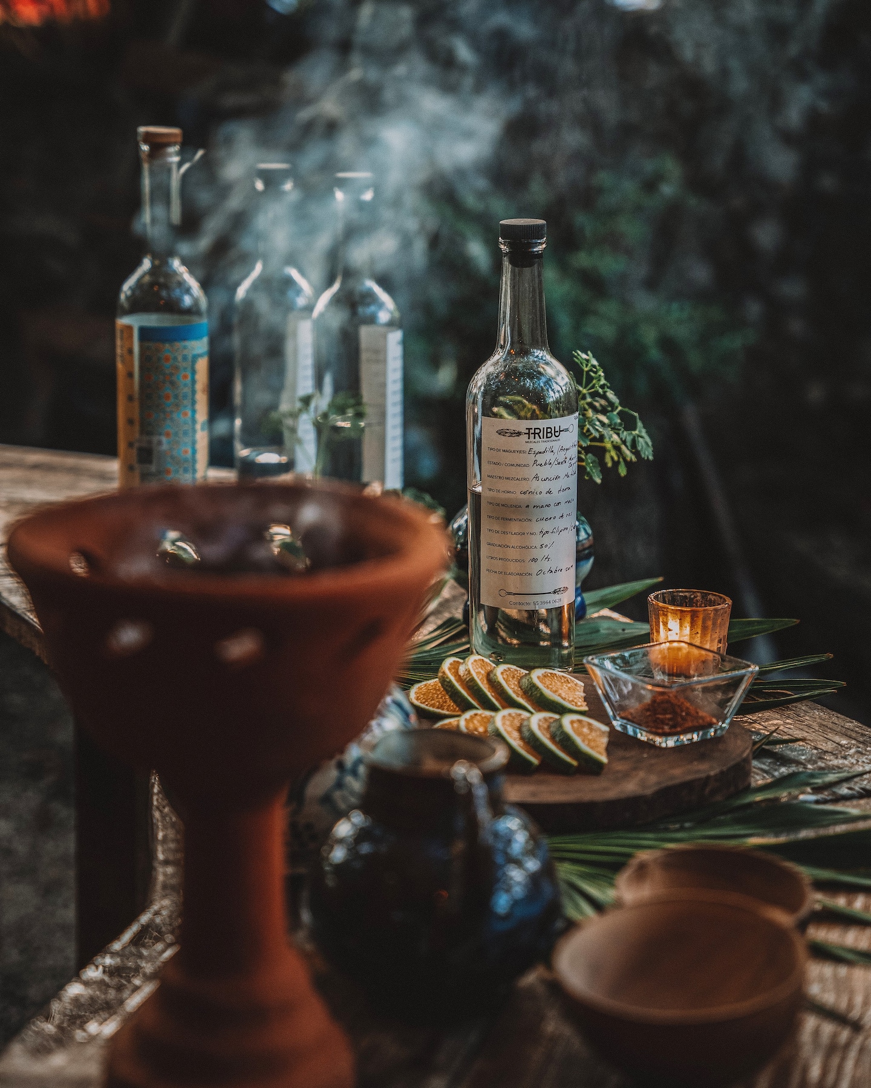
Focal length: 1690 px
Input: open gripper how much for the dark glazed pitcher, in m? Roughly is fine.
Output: About 0.12 meters.
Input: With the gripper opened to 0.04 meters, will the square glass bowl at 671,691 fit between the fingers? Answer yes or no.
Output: No.
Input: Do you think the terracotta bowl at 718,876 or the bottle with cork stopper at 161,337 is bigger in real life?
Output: The bottle with cork stopper.
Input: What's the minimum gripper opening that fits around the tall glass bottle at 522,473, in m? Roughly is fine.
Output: About 0.07 meters.
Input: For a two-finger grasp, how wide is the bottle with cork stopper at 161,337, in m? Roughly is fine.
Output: About 0.08 meters.
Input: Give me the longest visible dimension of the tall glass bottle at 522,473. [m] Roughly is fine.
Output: About 0.30 meters.
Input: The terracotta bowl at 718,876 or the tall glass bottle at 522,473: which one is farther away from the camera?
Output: The tall glass bottle.
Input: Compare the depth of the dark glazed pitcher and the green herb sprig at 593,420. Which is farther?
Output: The green herb sprig.
